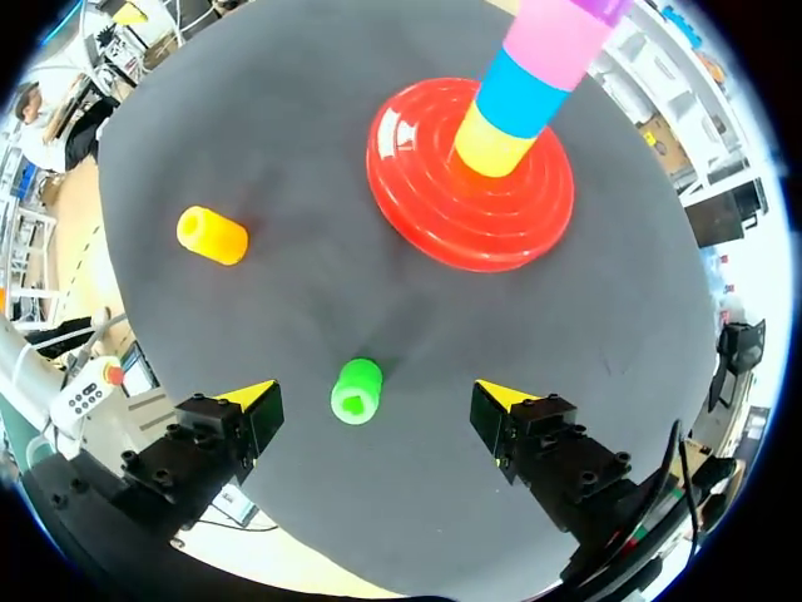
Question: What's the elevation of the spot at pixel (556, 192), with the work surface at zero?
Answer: 0.020 metres

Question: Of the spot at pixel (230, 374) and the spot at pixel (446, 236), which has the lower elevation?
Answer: the spot at pixel (230, 374)

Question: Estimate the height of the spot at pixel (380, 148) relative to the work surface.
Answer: 0.021 metres

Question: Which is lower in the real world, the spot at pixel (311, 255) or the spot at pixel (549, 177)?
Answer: the spot at pixel (311, 255)

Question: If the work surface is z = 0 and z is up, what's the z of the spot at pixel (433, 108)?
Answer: 0.021 metres

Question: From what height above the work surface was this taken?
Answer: 0.176 metres

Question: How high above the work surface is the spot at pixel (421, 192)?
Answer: 0.022 metres

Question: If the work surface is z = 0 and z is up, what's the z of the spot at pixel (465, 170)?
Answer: 0.023 metres

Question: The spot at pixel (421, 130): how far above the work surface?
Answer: 0.022 metres

